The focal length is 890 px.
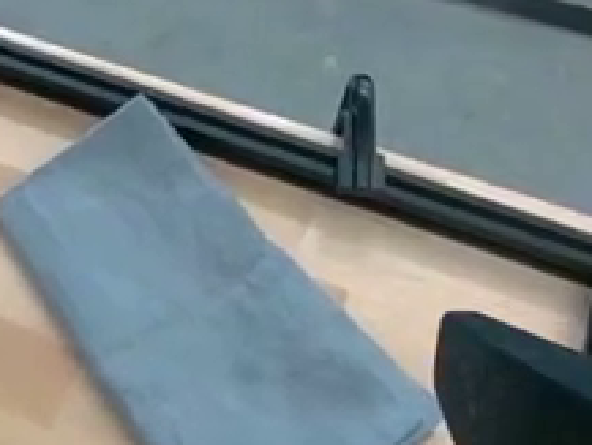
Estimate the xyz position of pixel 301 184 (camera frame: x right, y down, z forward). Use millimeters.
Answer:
(1, -22, 521)

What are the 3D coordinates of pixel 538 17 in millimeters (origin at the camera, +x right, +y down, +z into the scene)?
(457, -399, 1861)

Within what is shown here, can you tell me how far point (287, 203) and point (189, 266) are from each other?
7.3 centimetres

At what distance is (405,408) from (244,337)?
3.28 inches

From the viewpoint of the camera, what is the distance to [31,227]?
18.49 inches

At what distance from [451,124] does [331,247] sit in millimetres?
1212

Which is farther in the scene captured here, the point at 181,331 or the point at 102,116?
the point at 102,116

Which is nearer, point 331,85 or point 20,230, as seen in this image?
point 20,230

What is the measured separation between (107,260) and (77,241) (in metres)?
0.020

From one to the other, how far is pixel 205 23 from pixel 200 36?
0.038 meters

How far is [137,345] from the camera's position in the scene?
0.447 m

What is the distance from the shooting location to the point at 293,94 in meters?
1.654

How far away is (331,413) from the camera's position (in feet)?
1.454

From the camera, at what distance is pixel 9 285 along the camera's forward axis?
0.461 m

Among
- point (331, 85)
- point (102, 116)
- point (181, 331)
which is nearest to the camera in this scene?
point (181, 331)

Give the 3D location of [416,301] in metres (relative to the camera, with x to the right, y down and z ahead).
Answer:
(0.060, 0.041, 0.494)

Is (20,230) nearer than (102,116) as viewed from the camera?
Yes

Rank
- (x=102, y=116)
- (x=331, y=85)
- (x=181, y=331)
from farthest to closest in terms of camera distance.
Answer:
(x=331, y=85) > (x=102, y=116) > (x=181, y=331)

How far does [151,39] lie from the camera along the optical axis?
5.514 feet

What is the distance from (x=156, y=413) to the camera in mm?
430

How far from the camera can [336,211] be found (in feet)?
1.695

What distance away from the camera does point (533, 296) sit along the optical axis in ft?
1.660

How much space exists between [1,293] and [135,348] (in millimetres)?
80
